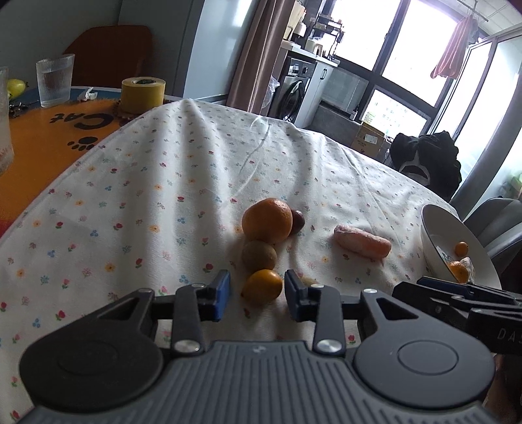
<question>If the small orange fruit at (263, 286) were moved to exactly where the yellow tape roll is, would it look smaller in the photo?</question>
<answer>yes</answer>
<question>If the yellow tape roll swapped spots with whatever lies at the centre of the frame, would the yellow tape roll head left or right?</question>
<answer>right</answer>
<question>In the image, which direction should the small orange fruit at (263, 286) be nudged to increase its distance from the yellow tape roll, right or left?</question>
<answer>right</answer>
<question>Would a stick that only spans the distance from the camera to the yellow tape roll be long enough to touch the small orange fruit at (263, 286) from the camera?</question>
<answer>yes</answer>
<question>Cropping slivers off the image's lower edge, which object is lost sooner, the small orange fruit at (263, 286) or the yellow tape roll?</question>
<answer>the small orange fruit</answer>
